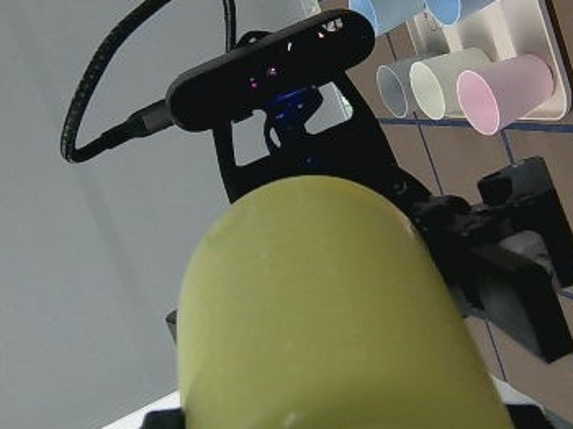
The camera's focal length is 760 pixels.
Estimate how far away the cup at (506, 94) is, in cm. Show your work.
Real size ≈ 10.1 cm
Opposite edges: (462, 106), (554, 82)
Size in pixels = √((554 - 462)² + (106 - 82)²) = 95 px
Distance from the camera = focal length · real size / size in pixels = 760 · 10.1 / 95 = 80.8 cm
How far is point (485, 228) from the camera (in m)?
0.258
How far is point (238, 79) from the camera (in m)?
0.303
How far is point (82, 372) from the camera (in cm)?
208.4
